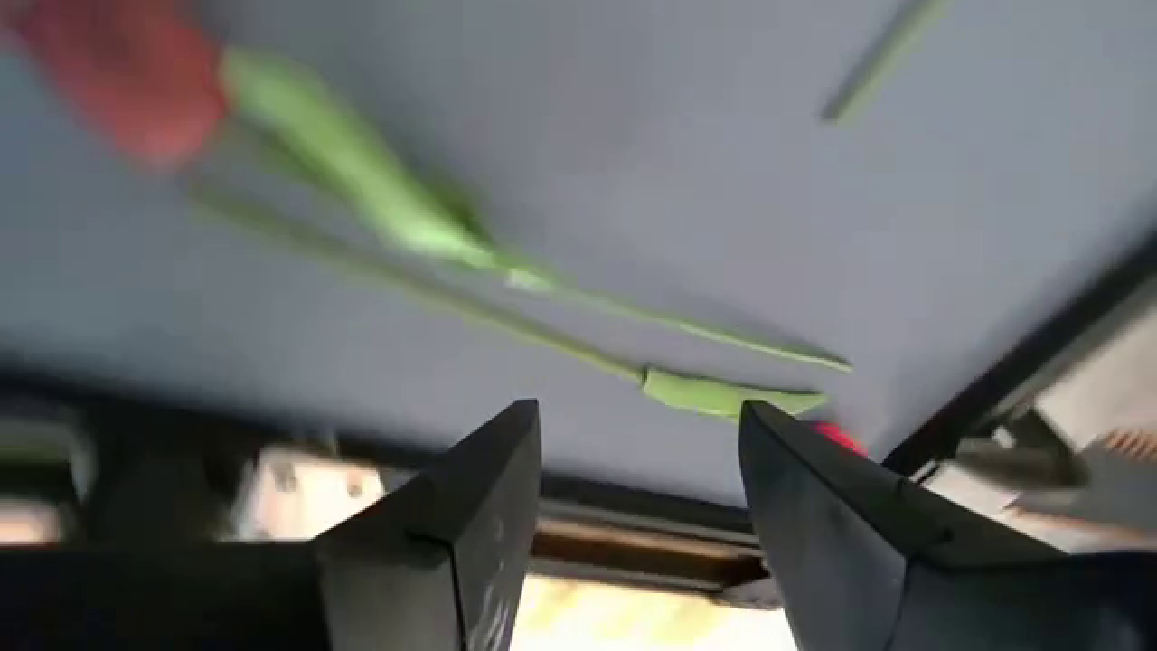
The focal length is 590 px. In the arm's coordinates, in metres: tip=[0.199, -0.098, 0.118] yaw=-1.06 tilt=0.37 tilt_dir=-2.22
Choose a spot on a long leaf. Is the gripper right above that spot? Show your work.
Long leaf: at (362, 190)
Going straight down, the gripper lands at: (562, 146)
Offset right in the image ~ -0.072 m
Offset up in the image ~ -0.011 m
Image right, in the arm's axes = (cos(yaw), sin(yaw)) = (cos(-1.06), sin(-1.06)) = (0.489, -0.872)
Image up, in the arm's axes = (-sin(yaw), cos(yaw)) = (0.872, 0.489)
Move = offset right * image right + offset up * image up = -0.072 * (0.489, -0.872) + (-0.011) * (0.872, 0.489) = (-0.045, 0.057) m
Goal = tip + move = (0.199, -0.098) + (-0.045, 0.057) = (0.154, -0.041) m
Length of the move = sqrt((-0.045)**2 + 0.057**2) = 0.073 m
Lined up (within 0.02 m)? 0.073 >= 0.02, so no
